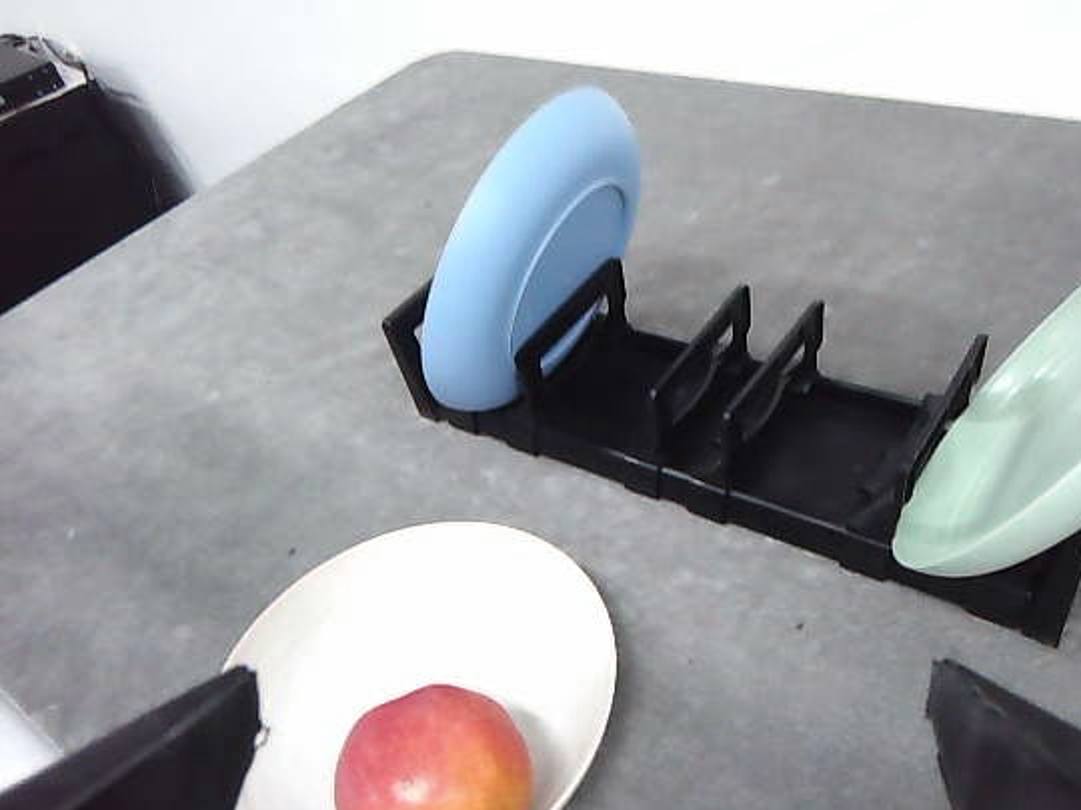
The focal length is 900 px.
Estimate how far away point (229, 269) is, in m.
0.81
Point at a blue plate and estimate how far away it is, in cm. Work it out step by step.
Position in the image: (551, 205)
Edges: (426, 382), (626, 114)
Span in the image = sqrt((626 - 426)^2 + (382 - 114)^2) = 334 px
Physical span ≈ 18.5 cm
Depth = focal length * physical span / span in the image = 900 * 18.5 / 334 = 49.9 cm
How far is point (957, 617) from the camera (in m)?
0.43
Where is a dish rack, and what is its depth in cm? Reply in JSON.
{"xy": [773, 449], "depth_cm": 52.4}
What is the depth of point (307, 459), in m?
0.60
